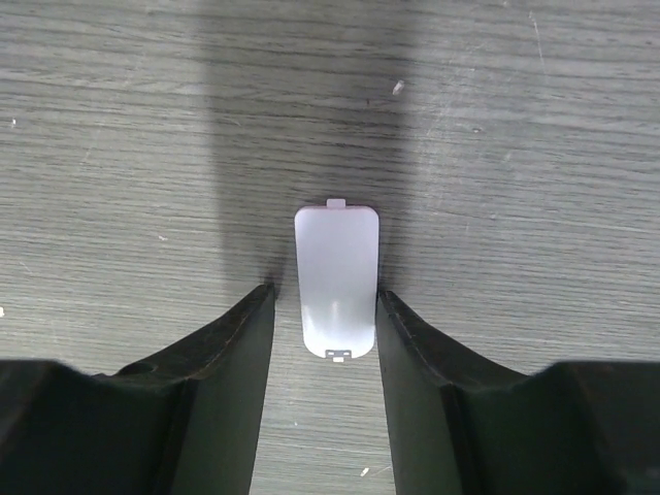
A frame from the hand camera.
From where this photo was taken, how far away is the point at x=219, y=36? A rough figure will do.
About 10cm.
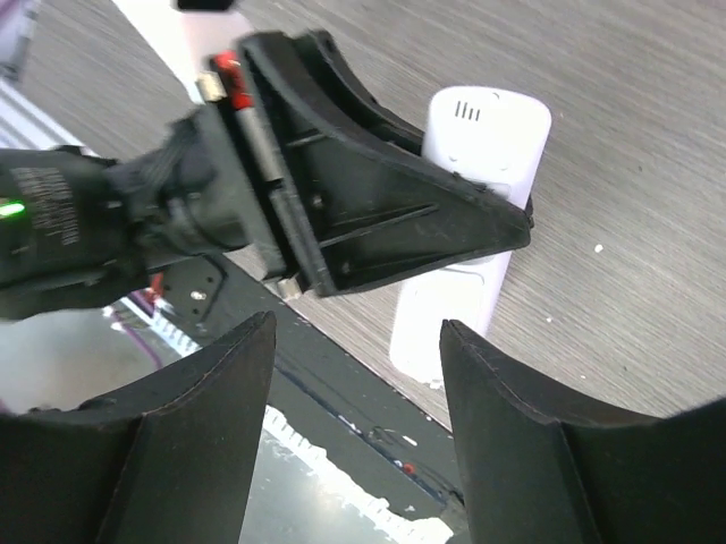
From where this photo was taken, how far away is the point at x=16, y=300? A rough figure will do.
About 17cm.
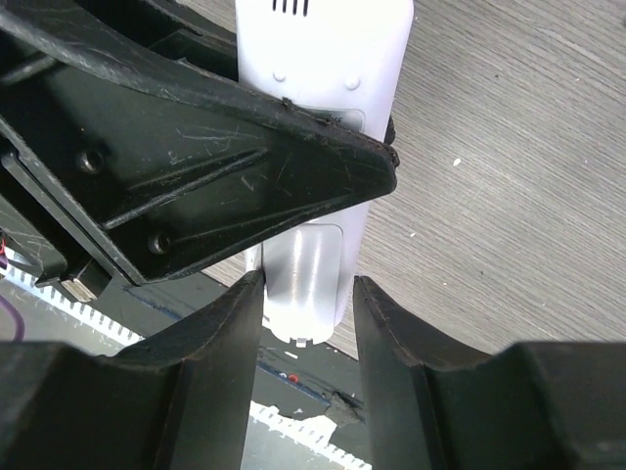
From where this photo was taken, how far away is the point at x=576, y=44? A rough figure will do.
About 23cm.
